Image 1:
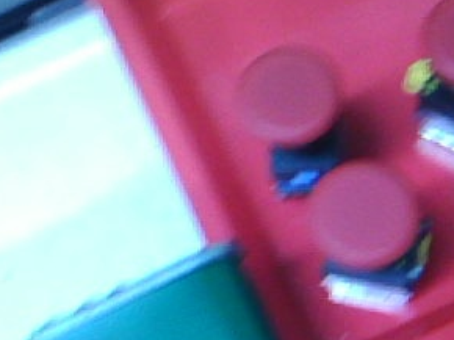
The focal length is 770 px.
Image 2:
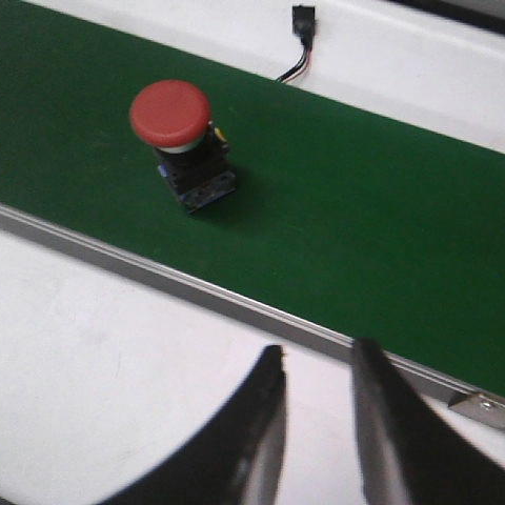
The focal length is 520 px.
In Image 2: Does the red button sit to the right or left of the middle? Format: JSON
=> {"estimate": "left"}
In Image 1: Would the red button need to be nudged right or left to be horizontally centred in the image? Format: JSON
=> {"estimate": "left"}
